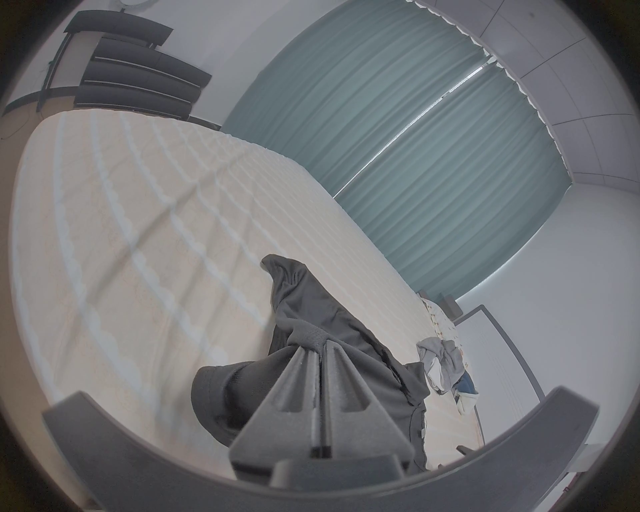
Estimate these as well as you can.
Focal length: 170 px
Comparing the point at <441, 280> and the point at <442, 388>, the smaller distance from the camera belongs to the point at <442, 388>.
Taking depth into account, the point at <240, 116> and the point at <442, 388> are 2686 millimeters apart.
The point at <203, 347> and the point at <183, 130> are 523 millimeters apart.
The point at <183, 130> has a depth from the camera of 321 millimeters.
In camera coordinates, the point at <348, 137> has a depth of 1370 millimeters.
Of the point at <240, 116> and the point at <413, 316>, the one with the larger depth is the point at <240, 116>.
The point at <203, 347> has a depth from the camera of 141 millimeters.
